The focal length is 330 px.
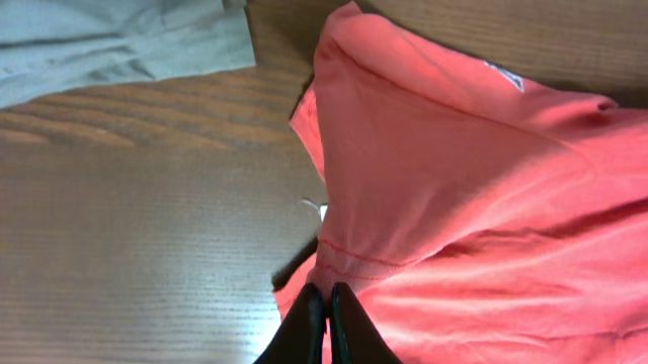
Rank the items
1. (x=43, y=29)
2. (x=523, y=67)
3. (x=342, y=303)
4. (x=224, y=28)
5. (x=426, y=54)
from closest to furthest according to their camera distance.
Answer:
1. (x=342, y=303)
2. (x=43, y=29)
3. (x=224, y=28)
4. (x=426, y=54)
5. (x=523, y=67)

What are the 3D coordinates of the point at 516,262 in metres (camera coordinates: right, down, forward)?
(0.176, 0.074, 0.302)

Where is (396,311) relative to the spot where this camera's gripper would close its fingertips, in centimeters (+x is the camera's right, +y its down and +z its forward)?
(6.2, 7.9, 19.1)

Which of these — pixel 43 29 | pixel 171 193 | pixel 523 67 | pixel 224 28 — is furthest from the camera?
pixel 523 67

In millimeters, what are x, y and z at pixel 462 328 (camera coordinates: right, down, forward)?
(126, 136, 304)

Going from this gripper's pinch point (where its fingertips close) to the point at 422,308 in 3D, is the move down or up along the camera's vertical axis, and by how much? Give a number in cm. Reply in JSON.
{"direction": "down", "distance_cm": 7.9}

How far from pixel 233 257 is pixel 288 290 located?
0.179ft

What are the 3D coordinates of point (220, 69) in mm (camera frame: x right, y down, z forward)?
(-79, -85, 244)

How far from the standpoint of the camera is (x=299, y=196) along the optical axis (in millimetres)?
279

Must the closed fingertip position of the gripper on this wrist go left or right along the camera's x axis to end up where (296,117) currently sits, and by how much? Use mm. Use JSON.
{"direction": "left", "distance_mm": 24}

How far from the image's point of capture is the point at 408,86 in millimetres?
282

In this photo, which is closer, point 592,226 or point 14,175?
point 14,175

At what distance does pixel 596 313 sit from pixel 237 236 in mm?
360

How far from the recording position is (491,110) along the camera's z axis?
0.968 ft

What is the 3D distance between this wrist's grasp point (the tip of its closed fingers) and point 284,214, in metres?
0.186

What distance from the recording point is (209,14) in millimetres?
201

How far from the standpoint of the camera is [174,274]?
0.874 feet

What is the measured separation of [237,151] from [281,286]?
121 mm

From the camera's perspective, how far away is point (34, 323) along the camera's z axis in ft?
0.824

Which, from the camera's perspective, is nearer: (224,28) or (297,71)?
(224,28)

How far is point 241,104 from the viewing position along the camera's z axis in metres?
0.265

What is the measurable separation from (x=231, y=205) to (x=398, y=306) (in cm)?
16.7

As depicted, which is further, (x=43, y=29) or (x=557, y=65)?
(x=557, y=65)

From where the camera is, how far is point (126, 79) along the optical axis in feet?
0.723

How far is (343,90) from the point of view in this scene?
27.2 centimetres

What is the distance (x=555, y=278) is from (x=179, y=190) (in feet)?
1.162

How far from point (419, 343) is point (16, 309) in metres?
0.329
